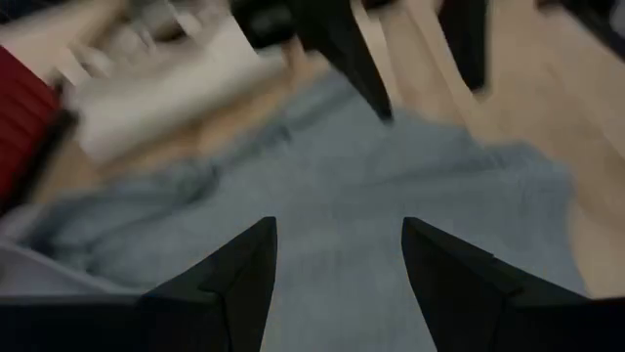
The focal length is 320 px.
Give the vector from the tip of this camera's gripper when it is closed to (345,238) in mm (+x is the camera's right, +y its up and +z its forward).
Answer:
(16, -31, 159)

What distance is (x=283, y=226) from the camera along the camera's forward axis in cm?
29.3

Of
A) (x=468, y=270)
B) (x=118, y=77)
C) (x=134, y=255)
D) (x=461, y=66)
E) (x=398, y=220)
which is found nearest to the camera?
(x=468, y=270)

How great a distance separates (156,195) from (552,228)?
1.255ft

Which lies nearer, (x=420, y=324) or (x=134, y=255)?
(x=420, y=324)

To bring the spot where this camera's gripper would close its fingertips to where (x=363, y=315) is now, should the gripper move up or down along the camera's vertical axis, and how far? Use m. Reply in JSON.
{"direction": "down", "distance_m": 0.080}

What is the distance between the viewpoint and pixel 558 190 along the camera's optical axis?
243 mm

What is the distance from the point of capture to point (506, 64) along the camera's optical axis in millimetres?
337

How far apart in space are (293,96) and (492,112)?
22.8 cm

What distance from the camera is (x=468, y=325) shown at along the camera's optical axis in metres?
0.069

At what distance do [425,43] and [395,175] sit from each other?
20.8cm

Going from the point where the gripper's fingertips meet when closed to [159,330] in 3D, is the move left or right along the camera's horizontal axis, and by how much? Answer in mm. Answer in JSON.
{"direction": "left", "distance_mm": 29}

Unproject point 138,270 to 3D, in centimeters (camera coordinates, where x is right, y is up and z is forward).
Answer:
(-17.3, -9.0, 30.8)

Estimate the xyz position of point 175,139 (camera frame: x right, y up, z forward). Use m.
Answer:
(-0.186, 0.052, 0.420)

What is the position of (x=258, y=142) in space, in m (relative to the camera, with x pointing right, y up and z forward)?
(-0.066, 0.043, 0.372)

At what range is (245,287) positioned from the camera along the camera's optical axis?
0.070m

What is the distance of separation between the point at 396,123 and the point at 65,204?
1.380 feet

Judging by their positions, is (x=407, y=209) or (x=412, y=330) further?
(x=407, y=209)

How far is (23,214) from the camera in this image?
0.413m

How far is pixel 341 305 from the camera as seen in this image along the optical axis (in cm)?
23.7

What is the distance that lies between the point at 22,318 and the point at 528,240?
0.891ft

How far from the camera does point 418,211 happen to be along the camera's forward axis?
0.264 meters

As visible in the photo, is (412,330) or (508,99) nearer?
(412,330)

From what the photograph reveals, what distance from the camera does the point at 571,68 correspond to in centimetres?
30.9

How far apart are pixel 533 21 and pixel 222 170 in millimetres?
402

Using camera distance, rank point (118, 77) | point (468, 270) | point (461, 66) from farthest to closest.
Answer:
1. point (118, 77)
2. point (461, 66)
3. point (468, 270)

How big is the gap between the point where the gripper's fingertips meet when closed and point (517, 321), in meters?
0.060
